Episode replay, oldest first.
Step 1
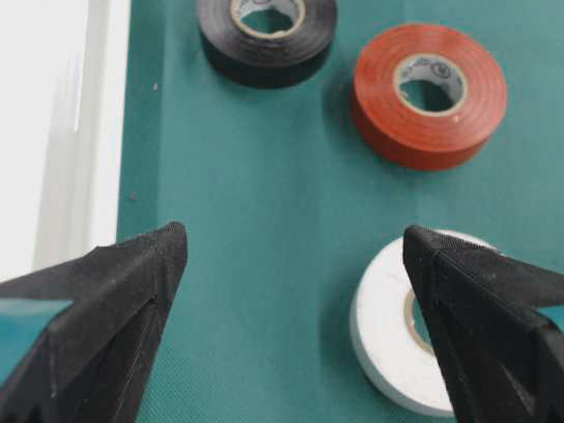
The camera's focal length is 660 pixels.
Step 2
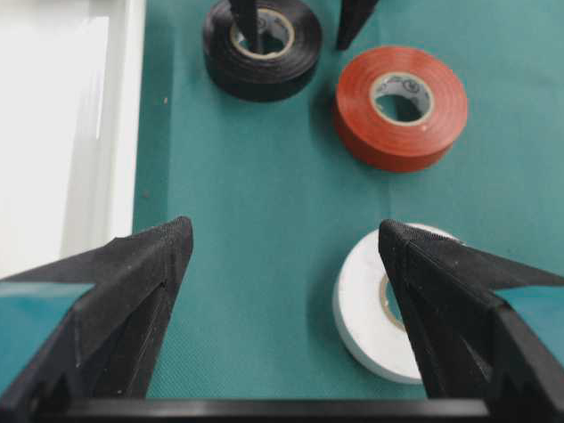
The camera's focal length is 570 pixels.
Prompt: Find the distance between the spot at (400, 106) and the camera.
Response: About 34.1 centimeters.

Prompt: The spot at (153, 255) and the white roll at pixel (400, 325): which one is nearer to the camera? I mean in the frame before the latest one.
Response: The nearer one is the spot at (153, 255).

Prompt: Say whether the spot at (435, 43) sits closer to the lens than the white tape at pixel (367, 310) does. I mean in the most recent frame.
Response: no

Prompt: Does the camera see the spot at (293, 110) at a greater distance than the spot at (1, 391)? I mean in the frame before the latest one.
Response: yes

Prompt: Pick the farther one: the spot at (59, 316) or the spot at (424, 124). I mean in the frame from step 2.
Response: The spot at (424, 124) is farther.

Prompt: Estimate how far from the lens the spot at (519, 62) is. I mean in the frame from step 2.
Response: 36.6 centimeters, roughly.

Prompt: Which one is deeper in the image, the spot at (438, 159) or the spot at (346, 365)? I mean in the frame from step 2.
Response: The spot at (438, 159) is the more distant one.

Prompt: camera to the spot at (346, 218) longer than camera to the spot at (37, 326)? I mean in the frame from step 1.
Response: yes

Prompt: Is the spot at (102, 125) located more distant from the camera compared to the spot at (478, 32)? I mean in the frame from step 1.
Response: no

